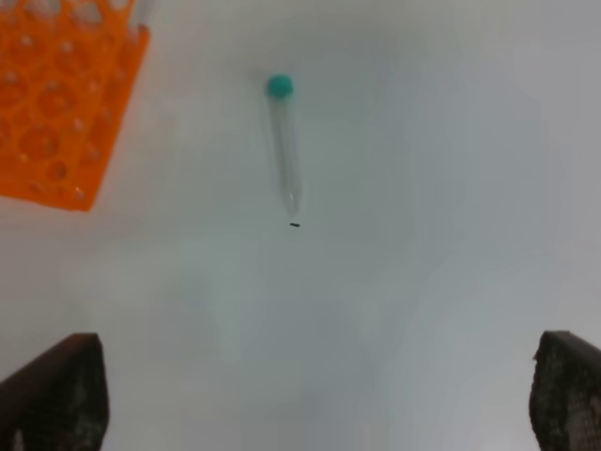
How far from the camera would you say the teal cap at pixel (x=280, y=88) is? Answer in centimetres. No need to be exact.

48 centimetres

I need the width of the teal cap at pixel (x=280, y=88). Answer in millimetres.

22 millimetres

